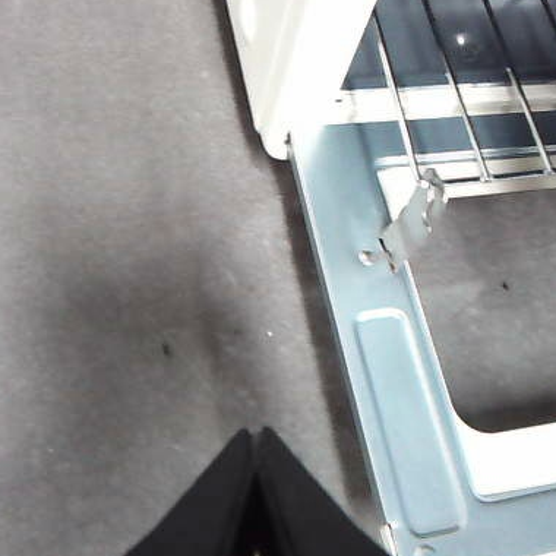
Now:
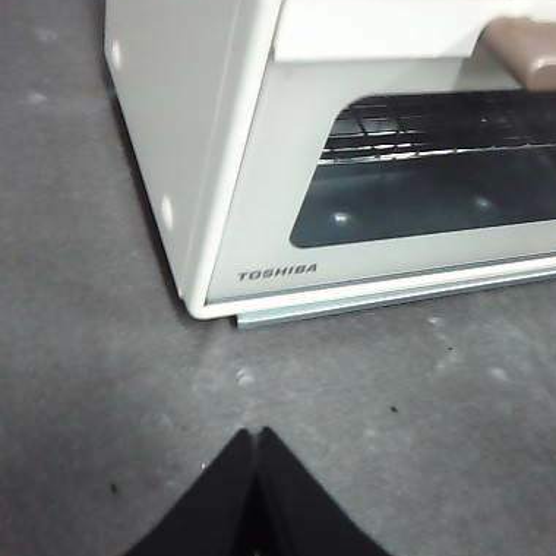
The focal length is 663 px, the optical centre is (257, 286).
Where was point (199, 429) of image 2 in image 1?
[268, 290]
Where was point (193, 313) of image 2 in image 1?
[271, 153]
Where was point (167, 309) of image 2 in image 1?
[239, 146]
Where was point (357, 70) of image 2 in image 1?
out of view
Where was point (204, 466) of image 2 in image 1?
[271, 333]
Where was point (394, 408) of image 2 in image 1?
[505, 285]
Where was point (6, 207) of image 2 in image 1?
[54, 4]
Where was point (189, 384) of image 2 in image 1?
[260, 236]
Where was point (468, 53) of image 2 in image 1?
out of view
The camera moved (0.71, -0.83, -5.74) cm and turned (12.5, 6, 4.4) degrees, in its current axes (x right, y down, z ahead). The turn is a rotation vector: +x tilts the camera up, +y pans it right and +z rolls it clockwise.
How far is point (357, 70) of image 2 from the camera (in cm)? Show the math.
Same point in image 1: out of view, so can't triangulate
Depth by eye ~ 22.3 cm
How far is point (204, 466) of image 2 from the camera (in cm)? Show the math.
Same point in image 1: (271, 333)
Lens distortion: small
Corrected for the turn = (271, 333) rotated by (-12.5, -6, -4.4) degrees = (210, 485)
Parallax in y = 485 - 466 = 19 px
Pixels from centre = 485 - 286 = 199 px
Depth = (focal length * move down - pixels from centre * move ahead) / parallax = (663 * (-0.83) - 199 * (-5.74)) / 19 = (-550.29 - (-1142.26)) / 19 = 591.97 / 19 = 31.2 cm
